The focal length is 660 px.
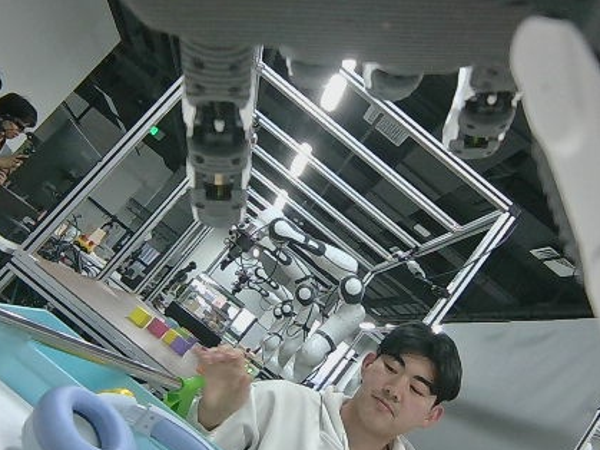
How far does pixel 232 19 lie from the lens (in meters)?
0.100

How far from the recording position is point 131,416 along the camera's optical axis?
605mm

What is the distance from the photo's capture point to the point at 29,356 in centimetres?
64.8

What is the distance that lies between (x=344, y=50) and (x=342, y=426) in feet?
4.383

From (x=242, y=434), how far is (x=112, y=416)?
756 millimetres

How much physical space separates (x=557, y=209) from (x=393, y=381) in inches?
49.49

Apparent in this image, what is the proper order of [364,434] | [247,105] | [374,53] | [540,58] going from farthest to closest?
1. [364,434]
2. [247,105]
3. [374,53]
4. [540,58]

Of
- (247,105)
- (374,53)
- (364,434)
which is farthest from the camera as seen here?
(364,434)

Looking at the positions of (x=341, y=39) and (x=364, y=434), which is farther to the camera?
(x=364, y=434)

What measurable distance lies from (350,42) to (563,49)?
34mm

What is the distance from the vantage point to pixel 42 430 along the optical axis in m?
0.467

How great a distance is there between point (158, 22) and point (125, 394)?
57.9 cm

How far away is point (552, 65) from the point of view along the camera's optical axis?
8.4cm

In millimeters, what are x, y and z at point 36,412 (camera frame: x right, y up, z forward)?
(-187, -133, 482)

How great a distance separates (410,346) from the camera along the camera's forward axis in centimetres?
131.6

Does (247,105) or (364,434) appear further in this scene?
(364,434)

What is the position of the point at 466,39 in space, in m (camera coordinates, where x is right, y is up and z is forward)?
(0.026, 0.029, 0.101)

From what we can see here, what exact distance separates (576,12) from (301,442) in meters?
1.308

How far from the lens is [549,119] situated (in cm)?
8.6

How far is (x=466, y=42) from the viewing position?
101mm

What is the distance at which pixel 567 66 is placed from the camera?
0.082 metres

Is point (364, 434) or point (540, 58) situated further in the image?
point (364, 434)

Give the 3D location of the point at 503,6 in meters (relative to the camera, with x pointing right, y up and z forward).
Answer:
(0.029, 0.031, 0.093)
